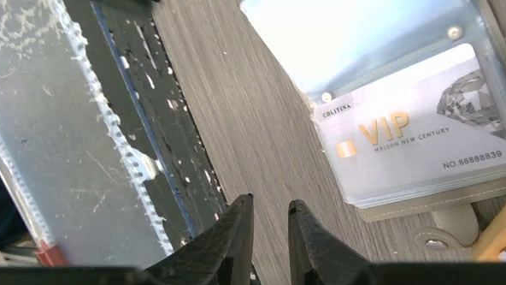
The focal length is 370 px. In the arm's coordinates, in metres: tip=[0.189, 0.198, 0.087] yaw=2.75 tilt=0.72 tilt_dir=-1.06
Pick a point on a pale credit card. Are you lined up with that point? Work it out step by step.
Pale credit card: pixel (413, 135)
Spot straight below the gripper: (345, 148)
Gap right in the image: about 0.035 m
Gap up in the image: about 0.015 m
Image right, in the arm's axes = (cos(yaw), sin(yaw)) = (cos(2.75), sin(2.75)) = (-0.924, 0.382)
Image up, in the arm's axes = (-sin(yaw), cos(yaw)) = (-0.382, -0.924)
Move = gap right * image right + gap up * image up = 0.035 * (-0.924, 0.382) + 0.015 * (-0.382, -0.924) = (-0.038, 0.000) m
Goal = tip + move = (0.189, 0.198) + (-0.038, 0.000) = (0.151, 0.198) m
Distance to move = sqrt((-0.038)^2 + 0.000^2) = 0.038 m
Lined up (within 0.02 m)? 0.038 >= 0.02, so no
